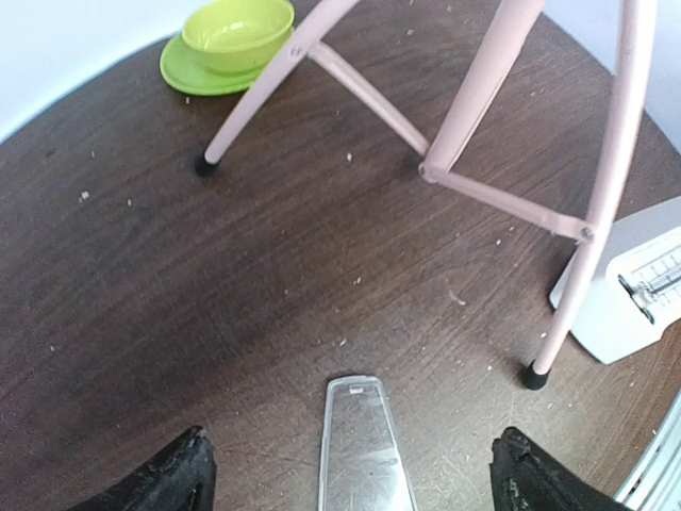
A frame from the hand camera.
Is the stand leg at column 623, row 151 left or right of the robot hand?
[A] left
[B] right

[B] right

After a 44 mm push forward along its pointing axis, is the end effector still shy of the stand leg at column 623, row 151?
[A] Yes
[B] No

[A] Yes

Relative to the claw's center line in the wrist camera, how far up or down is the stand leg at column 623, row 151?
[A] 83 mm down
[B] 83 mm up

[B] 83 mm up

